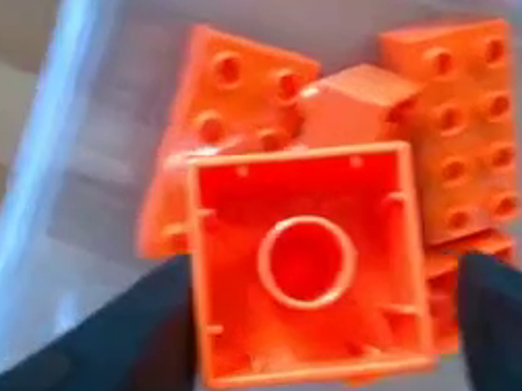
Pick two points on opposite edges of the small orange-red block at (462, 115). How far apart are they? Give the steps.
Real size ≈ 5.9 cm
Endpoints: (442, 26), (488, 226)
Apparent size = √((488 - 442)² + (226 - 26)²) = 205 px
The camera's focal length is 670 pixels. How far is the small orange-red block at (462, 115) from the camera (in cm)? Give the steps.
Depth = focal length × real size / apparent size = 670 × 5.9 / 205 = 19.3 cm
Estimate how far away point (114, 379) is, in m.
0.064
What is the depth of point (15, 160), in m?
0.194
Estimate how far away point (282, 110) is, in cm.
18.2
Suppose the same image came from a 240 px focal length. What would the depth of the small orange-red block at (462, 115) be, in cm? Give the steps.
Depth = focal length × real size / apparent size = 240 × 5.9 / 205 = 6.9 cm
